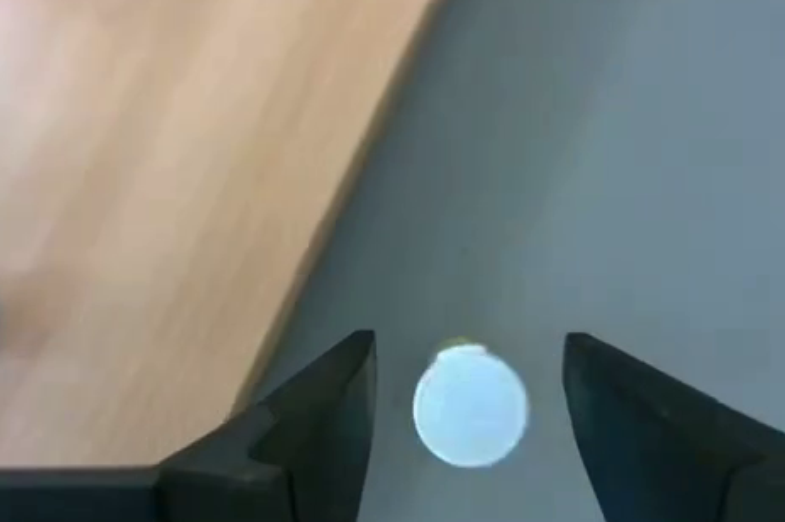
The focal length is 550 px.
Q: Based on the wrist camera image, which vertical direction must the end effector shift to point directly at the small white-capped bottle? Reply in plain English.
For the fingers to point right at the small white-capped bottle, the wrist-cam view says move down.

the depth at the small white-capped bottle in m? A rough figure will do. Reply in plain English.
From the lens, the small white-capped bottle is about 0.12 m away.

